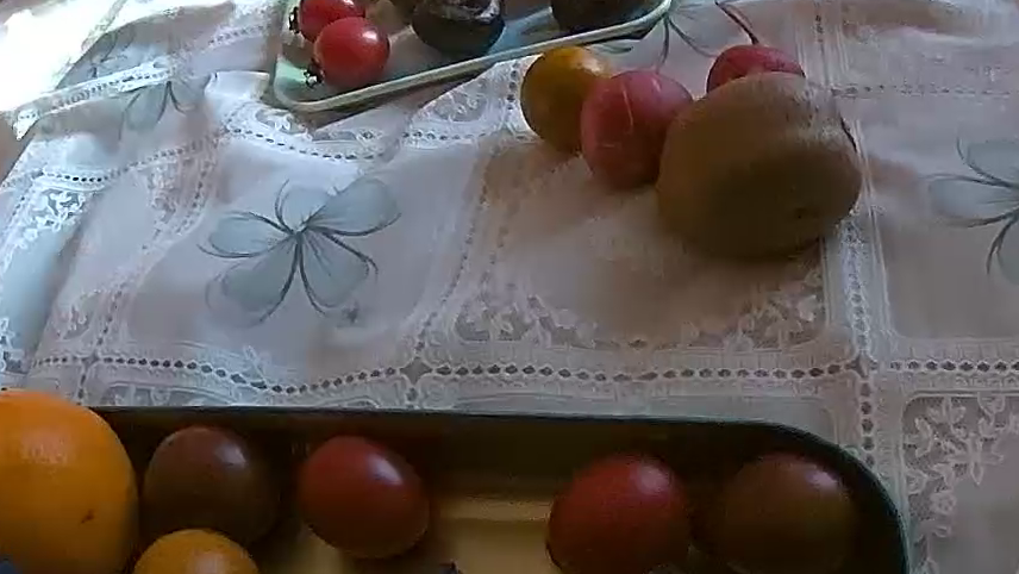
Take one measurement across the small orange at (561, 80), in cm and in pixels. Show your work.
Physical size ≈ 3.7 cm
Opposite edges: (542, 141), (573, 47)
Apparent size = √((573 - 542)² + (141 - 47)²) = 99 px
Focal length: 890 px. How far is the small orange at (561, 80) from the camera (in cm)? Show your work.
Depth = focal length × physical size / apparent size = 890 × 3.7 / 99 = 33.3 cm
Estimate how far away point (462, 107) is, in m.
0.350
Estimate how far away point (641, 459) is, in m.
0.218
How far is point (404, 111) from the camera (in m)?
0.365
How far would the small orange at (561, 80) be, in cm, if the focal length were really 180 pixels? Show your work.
Depth = focal length × physical size / apparent size = 180 × 3.7 / 99 = 6.7 cm
